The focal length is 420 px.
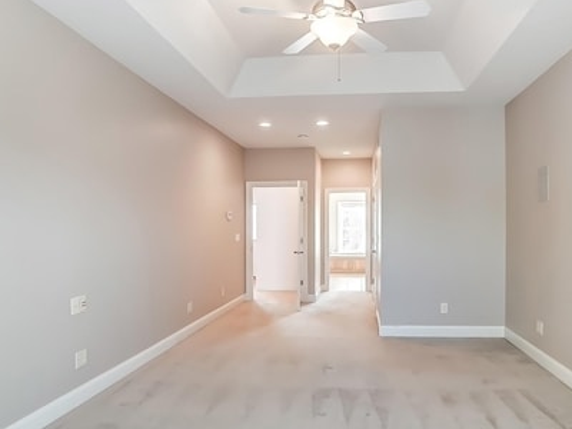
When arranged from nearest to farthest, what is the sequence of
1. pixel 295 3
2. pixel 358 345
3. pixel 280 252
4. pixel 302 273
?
pixel 295 3 < pixel 358 345 < pixel 302 273 < pixel 280 252

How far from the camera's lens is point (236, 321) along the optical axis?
5618 millimetres

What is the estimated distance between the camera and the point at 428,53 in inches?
160

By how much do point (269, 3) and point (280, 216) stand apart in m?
5.57

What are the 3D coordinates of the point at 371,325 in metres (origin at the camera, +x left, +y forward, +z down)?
(-1.11, 5.23, 1.44)

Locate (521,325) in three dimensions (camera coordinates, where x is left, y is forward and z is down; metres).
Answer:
(-2.42, 4.00, 1.14)

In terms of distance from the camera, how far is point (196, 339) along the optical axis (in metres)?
4.69

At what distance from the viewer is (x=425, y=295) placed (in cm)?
463

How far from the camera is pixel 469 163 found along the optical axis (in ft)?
15.1

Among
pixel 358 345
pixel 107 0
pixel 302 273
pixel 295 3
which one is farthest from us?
pixel 302 273

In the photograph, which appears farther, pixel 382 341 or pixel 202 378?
pixel 382 341

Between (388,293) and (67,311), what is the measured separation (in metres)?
3.18

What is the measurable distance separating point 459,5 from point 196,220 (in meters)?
3.55

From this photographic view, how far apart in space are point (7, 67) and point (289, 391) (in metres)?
2.74

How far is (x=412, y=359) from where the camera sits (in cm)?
379

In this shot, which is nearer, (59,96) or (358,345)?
(59,96)

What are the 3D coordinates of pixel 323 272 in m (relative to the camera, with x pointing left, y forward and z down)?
(-0.77, 8.10, 1.15)

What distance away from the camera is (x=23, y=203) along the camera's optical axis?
8.77 ft

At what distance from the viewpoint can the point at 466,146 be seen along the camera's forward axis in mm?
4609

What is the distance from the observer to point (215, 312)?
5.69 metres

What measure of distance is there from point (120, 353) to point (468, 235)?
3682mm

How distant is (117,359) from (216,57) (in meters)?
2.71

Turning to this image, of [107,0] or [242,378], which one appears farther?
[242,378]
